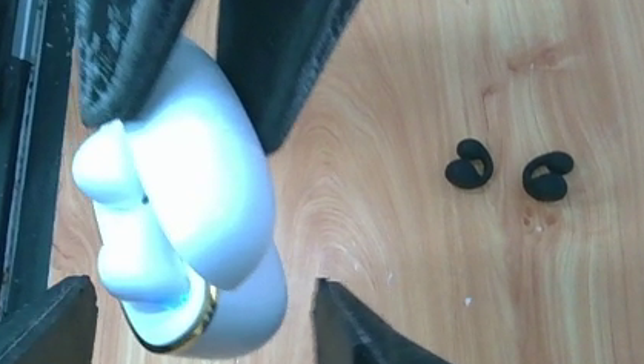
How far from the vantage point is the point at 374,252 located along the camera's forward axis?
0.356 metres

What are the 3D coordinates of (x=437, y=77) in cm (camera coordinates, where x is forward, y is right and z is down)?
(38.7, 6.3, -5.8)

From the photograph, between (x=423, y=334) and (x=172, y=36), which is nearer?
(x=172, y=36)

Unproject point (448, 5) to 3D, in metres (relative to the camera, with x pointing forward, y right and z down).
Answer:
(0.402, 0.071, -0.102)

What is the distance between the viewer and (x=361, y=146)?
1.239 ft

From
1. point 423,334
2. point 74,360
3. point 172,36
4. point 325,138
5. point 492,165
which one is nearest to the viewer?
point 172,36

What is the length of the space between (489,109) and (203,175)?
30.6 centimetres

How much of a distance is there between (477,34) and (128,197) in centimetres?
32.4

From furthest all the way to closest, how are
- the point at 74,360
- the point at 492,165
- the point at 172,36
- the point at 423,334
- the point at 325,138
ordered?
the point at 325,138 > the point at 492,165 > the point at 423,334 > the point at 74,360 > the point at 172,36

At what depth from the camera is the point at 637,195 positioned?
34.9 cm

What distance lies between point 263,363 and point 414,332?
0.079m

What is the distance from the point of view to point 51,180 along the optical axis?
15.83 inches

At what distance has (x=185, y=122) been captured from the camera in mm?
94

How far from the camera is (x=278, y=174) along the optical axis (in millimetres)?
379

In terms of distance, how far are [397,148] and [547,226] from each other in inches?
3.40

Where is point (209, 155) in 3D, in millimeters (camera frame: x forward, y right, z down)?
(92, -16, -4)

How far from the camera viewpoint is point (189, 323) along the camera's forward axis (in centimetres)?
10.4

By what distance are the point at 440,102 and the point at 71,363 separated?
0.967 feet

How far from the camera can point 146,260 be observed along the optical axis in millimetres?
102

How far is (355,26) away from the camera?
1.331 feet

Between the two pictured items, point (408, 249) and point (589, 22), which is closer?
point (408, 249)

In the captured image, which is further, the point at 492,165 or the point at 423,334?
the point at 492,165

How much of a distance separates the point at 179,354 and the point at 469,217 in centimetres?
26.8
